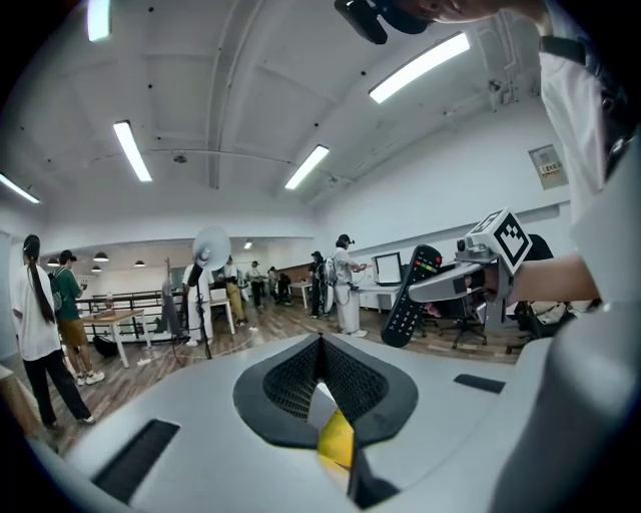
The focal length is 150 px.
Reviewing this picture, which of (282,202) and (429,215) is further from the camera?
(282,202)

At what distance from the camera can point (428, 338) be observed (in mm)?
1709

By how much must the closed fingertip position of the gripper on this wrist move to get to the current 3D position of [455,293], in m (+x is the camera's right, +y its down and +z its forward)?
(0.148, -0.014, 0.028)

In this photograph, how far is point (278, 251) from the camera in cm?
661.5

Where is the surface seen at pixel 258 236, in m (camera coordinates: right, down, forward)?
(-1.483, -0.534, 3.502)

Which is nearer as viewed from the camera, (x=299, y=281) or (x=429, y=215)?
(x=429, y=215)

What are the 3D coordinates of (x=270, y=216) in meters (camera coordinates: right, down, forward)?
(-1.256, -1.076, 3.692)

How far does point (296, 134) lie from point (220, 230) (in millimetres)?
2660

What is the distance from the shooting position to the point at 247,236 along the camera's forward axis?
333.2cm

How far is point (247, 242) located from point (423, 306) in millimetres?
6595

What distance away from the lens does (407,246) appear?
260.6cm

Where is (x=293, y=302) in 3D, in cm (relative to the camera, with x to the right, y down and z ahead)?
(-98.2, 162.6, 552.7)

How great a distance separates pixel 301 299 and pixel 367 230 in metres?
3.70

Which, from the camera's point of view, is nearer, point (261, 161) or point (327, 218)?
point (261, 161)

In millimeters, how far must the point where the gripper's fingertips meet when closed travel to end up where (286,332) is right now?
3077

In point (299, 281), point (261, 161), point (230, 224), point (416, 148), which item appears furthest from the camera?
point (299, 281)

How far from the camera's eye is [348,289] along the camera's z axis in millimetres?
2346

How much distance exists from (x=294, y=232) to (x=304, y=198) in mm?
1059

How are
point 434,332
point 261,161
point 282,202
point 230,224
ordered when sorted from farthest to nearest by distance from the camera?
1. point 282,202
2. point 230,224
3. point 261,161
4. point 434,332

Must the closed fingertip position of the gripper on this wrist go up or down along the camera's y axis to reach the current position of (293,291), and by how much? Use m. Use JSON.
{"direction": "down", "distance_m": 1.277}

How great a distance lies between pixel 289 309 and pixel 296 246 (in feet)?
7.33

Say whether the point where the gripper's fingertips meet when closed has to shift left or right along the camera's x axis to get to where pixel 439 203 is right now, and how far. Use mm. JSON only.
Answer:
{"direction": "right", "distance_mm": 1898}

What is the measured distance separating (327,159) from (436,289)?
3314 mm

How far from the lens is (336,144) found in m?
2.39

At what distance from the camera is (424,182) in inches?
82.79

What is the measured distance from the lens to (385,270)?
216.8 centimetres

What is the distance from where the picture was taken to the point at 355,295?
2374 millimetres
